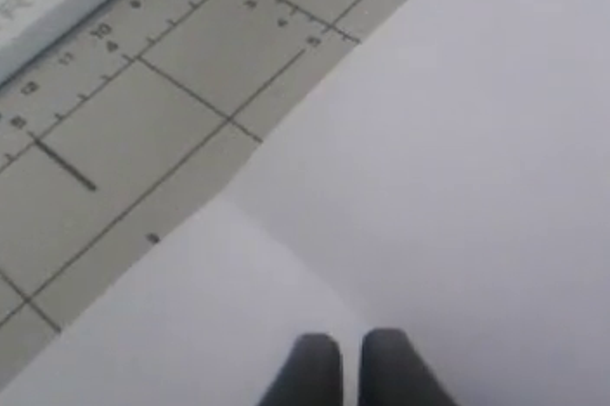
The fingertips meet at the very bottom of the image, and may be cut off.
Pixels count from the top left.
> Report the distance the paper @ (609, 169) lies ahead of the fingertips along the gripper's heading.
3 cm
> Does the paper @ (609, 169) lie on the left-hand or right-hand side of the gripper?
Right
